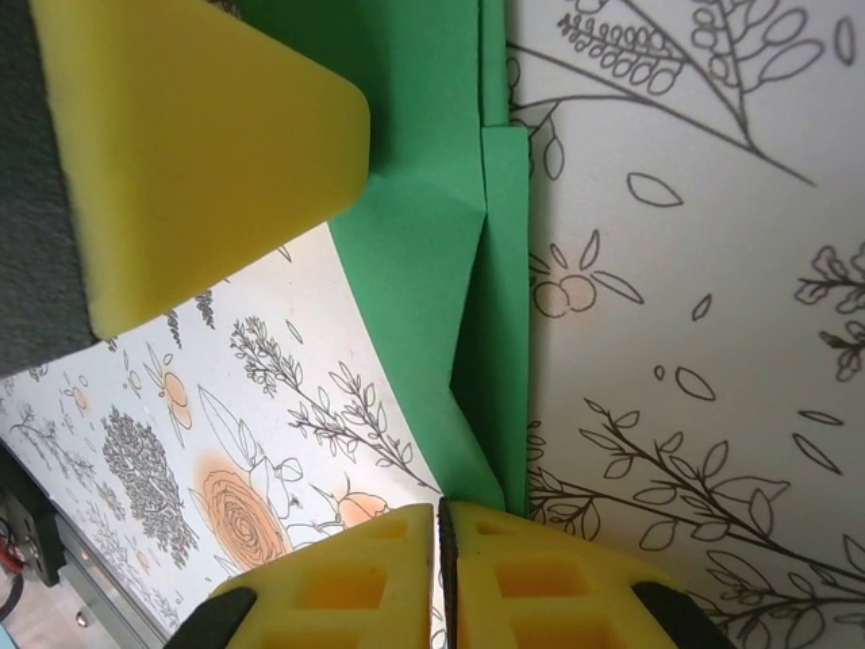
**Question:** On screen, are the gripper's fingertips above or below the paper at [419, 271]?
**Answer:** below

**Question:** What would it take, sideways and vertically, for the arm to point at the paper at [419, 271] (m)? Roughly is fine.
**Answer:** left 0.00 meters, then up 0.05 meters

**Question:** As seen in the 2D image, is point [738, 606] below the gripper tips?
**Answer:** yes

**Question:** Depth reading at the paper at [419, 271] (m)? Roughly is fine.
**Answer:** 0.08 meters

